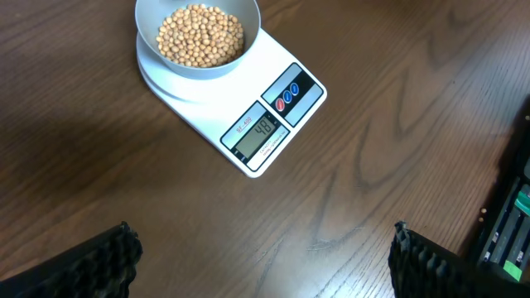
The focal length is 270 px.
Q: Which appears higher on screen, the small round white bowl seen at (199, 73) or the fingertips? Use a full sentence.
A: The small round white bowl seen at (199, 73) is higher in the image.
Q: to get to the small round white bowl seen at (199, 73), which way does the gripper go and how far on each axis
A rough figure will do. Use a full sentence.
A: I can touch the small round white bowl seen at (199, 73) with my fingertips by moving 7 centimeters to the left, 2 centimeters up and 20 centimeters forward.
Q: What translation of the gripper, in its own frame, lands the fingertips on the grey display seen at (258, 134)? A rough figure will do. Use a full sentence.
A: You'd move 1 centimeter to the left, 5 centimeters down and 22 centimeters forward.
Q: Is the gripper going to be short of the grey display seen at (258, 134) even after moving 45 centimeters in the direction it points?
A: No
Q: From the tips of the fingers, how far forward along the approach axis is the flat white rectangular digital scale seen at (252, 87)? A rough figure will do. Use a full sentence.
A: Measured along the approach axis, the fingertips are short of the flat white rectangular digital scale seen at (252, 87) by 25 centimeters.
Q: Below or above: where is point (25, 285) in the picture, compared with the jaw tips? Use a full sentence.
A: Point (25, 285) appears below the jaw tips in the picture.
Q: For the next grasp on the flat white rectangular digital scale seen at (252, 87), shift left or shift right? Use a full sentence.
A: Relative to the gripper, the flat white rectangular digital scale seen at (252, 87) is on the left.
